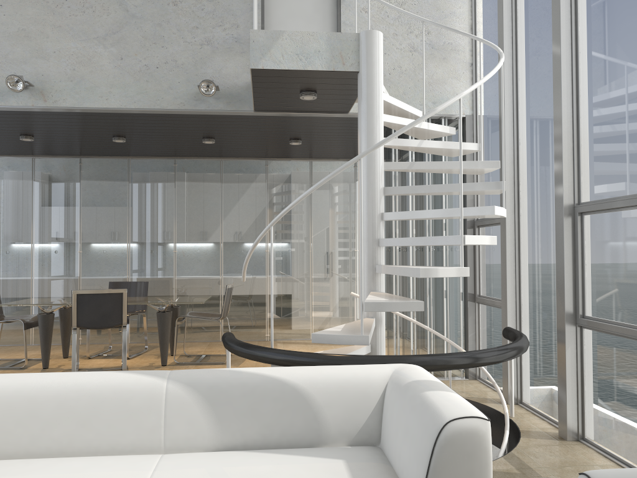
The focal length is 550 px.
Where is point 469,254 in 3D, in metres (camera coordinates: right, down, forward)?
(1.54, 0.16, 5.62)

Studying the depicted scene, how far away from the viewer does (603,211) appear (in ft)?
11.6

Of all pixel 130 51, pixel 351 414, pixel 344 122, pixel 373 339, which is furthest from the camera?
pixel 344 122

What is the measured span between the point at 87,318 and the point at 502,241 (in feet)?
13.8

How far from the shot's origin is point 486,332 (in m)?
5.42

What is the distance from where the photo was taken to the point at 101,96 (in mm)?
5306

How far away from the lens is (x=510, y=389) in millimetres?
4325

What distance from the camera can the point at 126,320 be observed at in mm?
5927

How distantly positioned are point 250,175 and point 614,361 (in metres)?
5.78

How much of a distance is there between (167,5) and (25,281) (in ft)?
15.3

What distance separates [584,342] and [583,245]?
662mm

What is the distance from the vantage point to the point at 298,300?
8.21 metres

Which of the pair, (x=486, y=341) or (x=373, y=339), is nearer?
(x=373, y=339)

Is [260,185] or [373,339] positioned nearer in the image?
[373,339]

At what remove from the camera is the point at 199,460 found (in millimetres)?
2411

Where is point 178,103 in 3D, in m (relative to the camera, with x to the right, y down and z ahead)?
(-1.36, -1.32, 5.37)

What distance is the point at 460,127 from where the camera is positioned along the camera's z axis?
3449 mm

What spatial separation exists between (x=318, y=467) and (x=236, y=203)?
20.1 ft

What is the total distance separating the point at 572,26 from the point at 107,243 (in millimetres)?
6516

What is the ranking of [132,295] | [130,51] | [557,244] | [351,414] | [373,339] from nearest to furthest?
[351,414], [557,244], [373,339], [130,51], [132,295]

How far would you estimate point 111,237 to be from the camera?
7.96 m

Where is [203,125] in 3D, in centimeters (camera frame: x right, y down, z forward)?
(-126, -124, 604)

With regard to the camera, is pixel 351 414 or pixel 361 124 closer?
pixel 351 414
